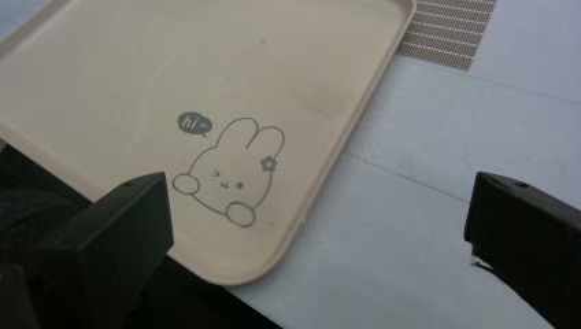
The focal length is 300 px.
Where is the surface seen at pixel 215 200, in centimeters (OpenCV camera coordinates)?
(-4.8, 2.3, 19.3)

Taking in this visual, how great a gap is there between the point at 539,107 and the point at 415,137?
79 mm

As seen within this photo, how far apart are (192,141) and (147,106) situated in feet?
0.201

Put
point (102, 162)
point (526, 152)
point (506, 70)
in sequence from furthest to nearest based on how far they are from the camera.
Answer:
point (102, 162)
point (506, 70)
point (526, 152)

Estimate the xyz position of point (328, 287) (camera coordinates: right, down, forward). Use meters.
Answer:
(0.021, 0.066, 0.160)

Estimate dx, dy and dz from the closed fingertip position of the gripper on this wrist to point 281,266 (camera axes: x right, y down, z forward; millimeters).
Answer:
(-13, 49, 56)

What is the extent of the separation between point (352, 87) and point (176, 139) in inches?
5.38

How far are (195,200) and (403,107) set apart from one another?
154 mm

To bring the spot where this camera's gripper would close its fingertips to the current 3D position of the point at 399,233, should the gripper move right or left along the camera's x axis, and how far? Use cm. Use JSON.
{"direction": "right", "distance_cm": 5.3}

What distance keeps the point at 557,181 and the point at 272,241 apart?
0.164m

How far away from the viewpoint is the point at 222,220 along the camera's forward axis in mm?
186

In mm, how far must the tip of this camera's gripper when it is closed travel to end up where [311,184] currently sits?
75

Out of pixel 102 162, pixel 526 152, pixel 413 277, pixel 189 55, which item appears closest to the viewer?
pixel 413 277

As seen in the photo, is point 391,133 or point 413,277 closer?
point 413,277

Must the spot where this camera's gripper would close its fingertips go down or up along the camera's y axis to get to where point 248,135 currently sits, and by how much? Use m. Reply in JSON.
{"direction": "up", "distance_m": 0.030}

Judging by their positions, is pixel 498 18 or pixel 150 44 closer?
pixel 498 18

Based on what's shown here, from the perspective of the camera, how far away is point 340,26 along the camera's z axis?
0.810 feet

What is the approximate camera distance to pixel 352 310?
15.3 centimetres

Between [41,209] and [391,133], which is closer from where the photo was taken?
[391,133]

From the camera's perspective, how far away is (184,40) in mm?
276

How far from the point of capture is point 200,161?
0.210 meters

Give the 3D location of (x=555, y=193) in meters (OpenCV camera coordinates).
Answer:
(0.147, 0.016, 0.163)

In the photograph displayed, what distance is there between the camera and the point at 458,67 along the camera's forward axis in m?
0.212

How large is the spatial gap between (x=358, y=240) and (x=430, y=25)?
183mm

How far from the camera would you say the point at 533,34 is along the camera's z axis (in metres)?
0.214

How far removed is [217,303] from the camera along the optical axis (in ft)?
0.553

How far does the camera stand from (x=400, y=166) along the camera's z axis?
0.185 metres
